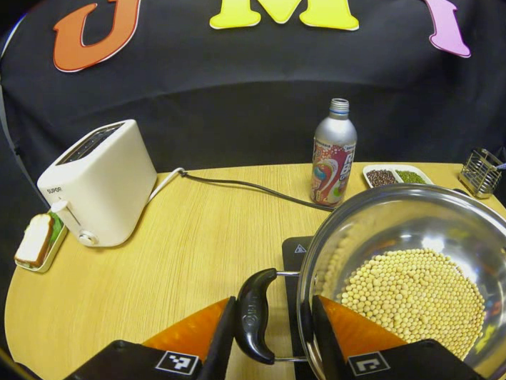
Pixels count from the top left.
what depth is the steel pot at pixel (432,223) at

21.7 cm.

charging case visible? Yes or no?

No.

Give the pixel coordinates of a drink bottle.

(334,155)

